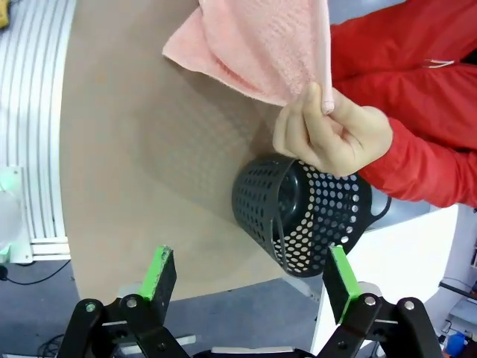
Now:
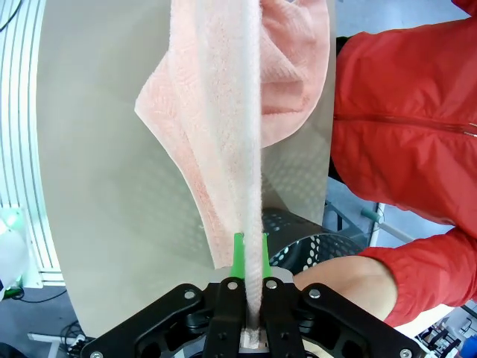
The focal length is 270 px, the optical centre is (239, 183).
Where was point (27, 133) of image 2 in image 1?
[38, 91]
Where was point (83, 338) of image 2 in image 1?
hidden
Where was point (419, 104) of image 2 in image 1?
[384, 56]
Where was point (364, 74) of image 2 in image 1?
[338, 47]
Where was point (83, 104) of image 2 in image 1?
[114, 51]
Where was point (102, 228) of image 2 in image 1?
[117, 168]
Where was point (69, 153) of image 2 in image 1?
[95, 92]
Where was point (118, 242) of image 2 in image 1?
[131, 184]
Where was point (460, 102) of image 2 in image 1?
[415, 48]
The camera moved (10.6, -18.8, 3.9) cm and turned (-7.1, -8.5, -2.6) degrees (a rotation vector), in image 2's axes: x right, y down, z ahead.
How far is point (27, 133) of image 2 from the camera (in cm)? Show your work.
Match in image 1: (38, 91)
Lens distortion: too large to triangulate
Depth: about 49.0 cm
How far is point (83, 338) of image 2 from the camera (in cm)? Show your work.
Match in image 1: hidden, so can't triangulate
Depth: about 141.1 cm
